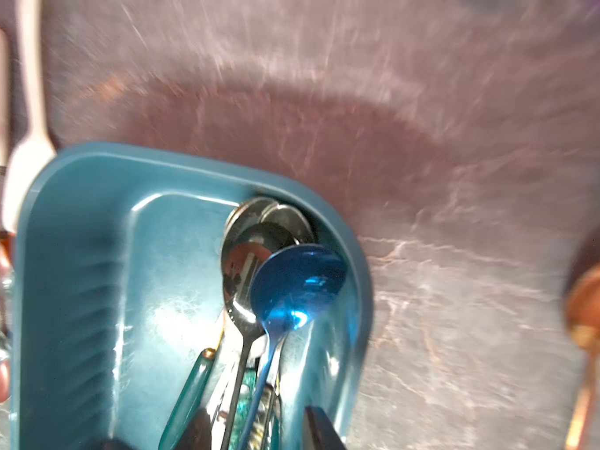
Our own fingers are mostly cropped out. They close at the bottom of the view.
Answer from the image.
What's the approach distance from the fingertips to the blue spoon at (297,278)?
The approach-axis offset between the TCP and the blue spoon at (297,278) is 4.2 cm.

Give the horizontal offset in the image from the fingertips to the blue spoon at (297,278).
The sideways correction needed to align the end effector with the blue spoon at (297,278) is 1.6 cm right.

